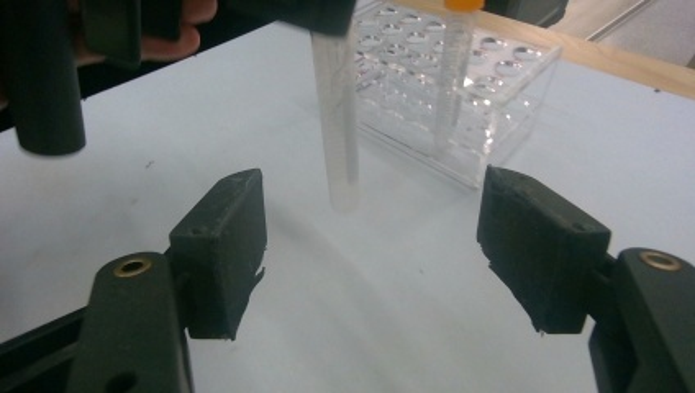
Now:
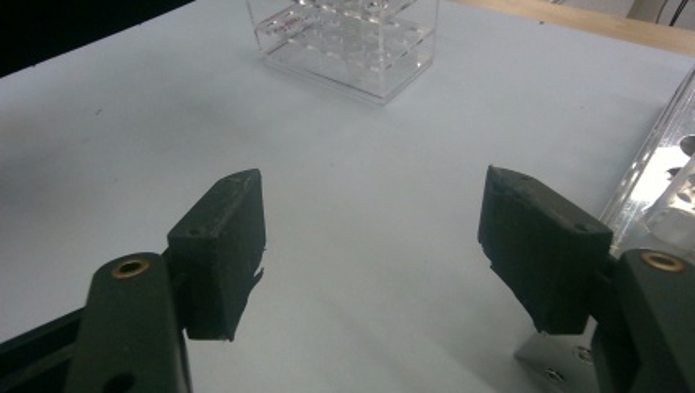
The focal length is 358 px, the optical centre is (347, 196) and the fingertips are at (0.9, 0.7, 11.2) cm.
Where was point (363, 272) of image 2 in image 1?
out of view
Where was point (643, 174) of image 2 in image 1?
out of view
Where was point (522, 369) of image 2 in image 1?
out of view
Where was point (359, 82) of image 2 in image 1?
[448, 158]
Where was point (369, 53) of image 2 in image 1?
[469, 134]
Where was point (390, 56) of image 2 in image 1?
[496, 139]
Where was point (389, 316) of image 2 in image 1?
out of view
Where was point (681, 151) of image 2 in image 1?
out of view
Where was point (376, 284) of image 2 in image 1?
out of view
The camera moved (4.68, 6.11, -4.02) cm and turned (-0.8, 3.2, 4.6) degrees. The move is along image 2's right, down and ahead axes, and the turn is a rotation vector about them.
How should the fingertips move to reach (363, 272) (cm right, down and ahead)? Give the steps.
In image 1: out of view, so can't triangulate
Depth ~ 19.9 cm
Right of the camera = (x - centre x) * depth / focal length = (363 - 347) * 19.9 / 358 = 0.9 cm
Down from the camera = (y - centre y) * depth / focal length = (272 - 196) * 19.9 / 358 = 4.2 cm
Offset = (right, down, depth) - fingertips = (0.9, 4.2, 19.9) - (0.9, 0.7, 11.2) = (0.0, 3.5, 8.7) cm
Would the fingertips close on that exact spot? no
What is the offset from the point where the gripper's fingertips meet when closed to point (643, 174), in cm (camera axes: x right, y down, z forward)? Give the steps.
In image 1: out of view, so can't triangulate
Depth ~ 13.4 cm
Right of the camera = (x - centre x) * depth / focal length = (643 - 347) * 13.4 / 358 = 11.1 cm
Down from the camera = (y - centre y) * depth / focal length = (174 - 196) * 13.4 / 358 = -0.8 cm
Offset = (right, down, depth) - fingertips = (11.1, -0.8, 13.4) - (0.9, 0.7, 11.2) = (10.2, -1.5, 2.2) cm
Would the fingertips close on that exact spot? no
